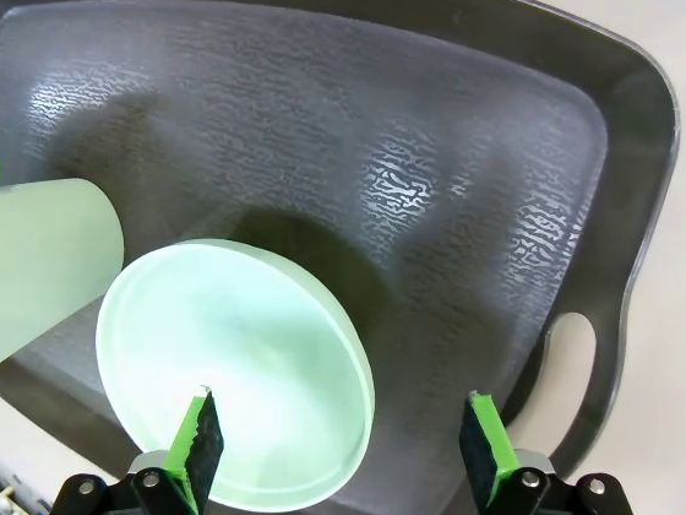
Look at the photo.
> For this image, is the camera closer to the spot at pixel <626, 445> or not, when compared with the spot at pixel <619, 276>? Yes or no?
no
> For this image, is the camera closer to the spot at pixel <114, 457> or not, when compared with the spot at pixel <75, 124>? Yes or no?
no
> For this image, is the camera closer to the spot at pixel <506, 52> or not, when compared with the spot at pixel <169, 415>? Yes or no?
yes
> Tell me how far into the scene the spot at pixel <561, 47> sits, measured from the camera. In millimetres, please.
It's roughly 132 millimeters from the lens.
